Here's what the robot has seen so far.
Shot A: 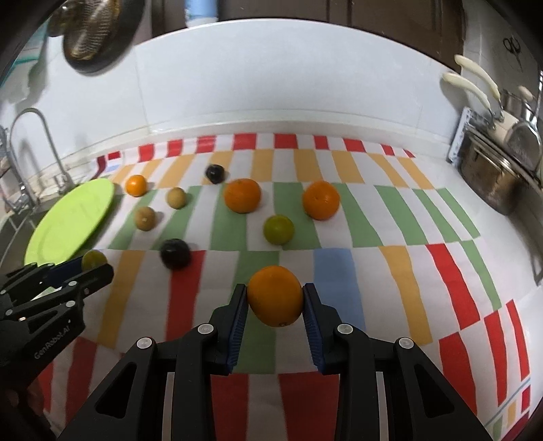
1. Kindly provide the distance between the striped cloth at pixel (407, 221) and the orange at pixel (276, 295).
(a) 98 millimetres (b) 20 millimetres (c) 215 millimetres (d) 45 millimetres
c
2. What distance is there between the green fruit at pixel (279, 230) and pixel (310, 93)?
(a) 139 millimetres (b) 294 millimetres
b
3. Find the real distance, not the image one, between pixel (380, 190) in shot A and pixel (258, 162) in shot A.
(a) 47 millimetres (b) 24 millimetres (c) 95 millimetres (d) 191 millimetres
d
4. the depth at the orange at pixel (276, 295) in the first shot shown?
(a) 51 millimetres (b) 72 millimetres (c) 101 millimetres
c
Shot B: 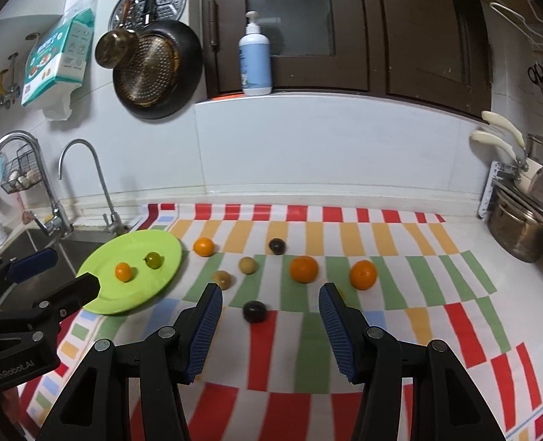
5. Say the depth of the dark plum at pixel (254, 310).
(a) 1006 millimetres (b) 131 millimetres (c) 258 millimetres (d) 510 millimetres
c
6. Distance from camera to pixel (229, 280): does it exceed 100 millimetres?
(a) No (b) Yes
b
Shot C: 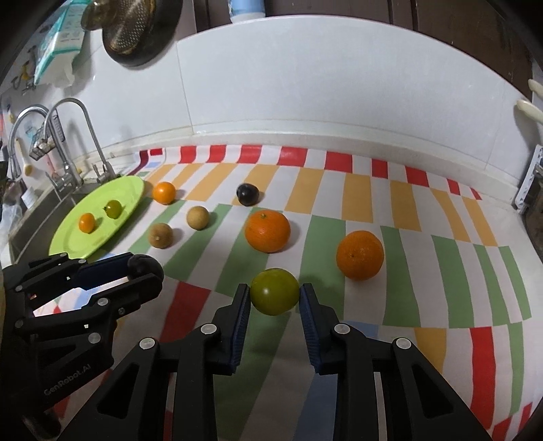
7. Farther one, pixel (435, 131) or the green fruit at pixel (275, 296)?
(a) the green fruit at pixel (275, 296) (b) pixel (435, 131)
b
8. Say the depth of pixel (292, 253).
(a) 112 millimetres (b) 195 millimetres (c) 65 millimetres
b
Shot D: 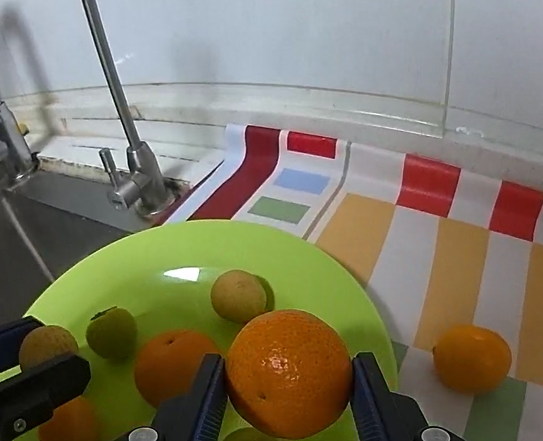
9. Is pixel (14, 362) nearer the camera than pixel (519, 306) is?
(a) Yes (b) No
a
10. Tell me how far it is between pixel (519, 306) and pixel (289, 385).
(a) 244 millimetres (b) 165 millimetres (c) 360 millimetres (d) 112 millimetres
b
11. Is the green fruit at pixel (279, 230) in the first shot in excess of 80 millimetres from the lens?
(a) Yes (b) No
a
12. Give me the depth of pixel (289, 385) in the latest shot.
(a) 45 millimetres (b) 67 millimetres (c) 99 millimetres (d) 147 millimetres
c
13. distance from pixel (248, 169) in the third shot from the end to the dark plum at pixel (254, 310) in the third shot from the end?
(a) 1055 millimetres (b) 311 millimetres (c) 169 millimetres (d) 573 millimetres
b
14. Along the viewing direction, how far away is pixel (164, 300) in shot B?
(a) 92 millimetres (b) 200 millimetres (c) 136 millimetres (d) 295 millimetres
d
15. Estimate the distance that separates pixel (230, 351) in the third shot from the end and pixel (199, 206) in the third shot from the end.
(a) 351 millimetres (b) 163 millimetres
a
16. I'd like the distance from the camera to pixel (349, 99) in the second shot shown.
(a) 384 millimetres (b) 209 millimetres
a
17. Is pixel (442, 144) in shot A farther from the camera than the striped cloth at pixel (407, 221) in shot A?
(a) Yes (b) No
a
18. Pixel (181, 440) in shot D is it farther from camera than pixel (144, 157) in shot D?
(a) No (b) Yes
a
